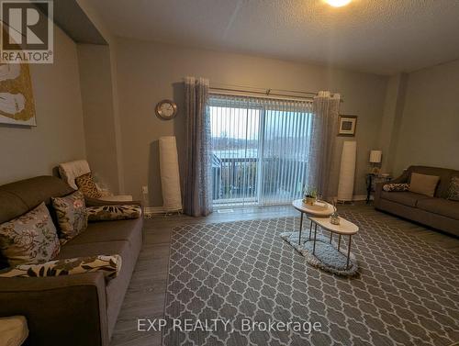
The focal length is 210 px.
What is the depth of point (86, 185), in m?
2.35
